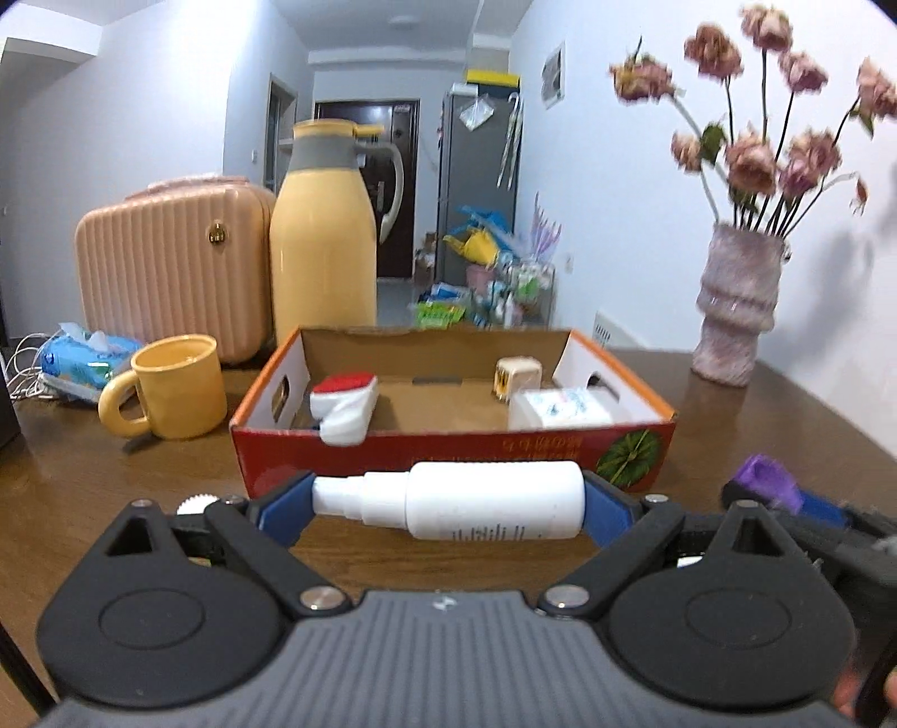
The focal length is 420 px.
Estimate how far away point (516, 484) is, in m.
0.131
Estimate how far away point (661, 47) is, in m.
0.881
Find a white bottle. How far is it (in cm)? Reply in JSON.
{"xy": [440, 502], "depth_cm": 12.9}
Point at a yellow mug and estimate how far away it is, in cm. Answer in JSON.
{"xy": [175, 377], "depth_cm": 33.0}
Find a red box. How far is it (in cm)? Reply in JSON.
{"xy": [437, 410], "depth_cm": 44.5}
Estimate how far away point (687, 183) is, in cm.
93.2
